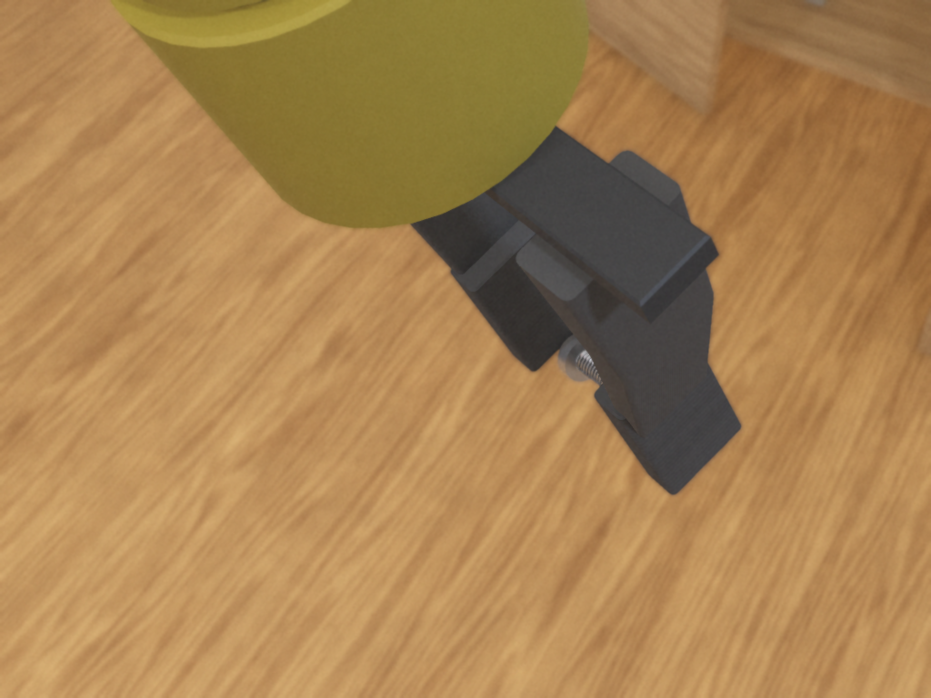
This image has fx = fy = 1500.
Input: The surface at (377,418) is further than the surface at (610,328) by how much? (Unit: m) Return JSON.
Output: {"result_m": 1.31}
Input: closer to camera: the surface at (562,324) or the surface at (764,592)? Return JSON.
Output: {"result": "surface at (562,324)"}
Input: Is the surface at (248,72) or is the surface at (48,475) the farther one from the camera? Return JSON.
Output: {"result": "surface at (48,475)"}
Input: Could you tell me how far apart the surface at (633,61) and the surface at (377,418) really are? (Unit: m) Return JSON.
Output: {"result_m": 0.69}
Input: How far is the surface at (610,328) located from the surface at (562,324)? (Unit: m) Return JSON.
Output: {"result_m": 0.11}
